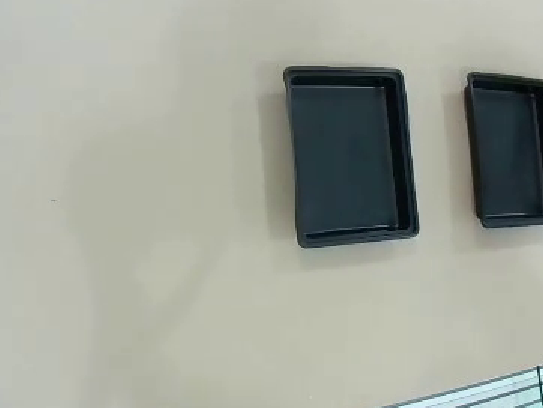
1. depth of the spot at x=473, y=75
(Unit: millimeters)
609 mm, roughly.
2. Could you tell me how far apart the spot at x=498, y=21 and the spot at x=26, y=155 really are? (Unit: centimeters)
Estimated: 60.4 cm.
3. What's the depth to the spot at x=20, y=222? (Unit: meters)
About 0.515 m.
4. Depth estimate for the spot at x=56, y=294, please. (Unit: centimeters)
About 51.8 cm from the camera.
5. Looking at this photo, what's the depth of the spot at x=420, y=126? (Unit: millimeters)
Depth: 620 mm.
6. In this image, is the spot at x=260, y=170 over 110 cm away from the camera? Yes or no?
no
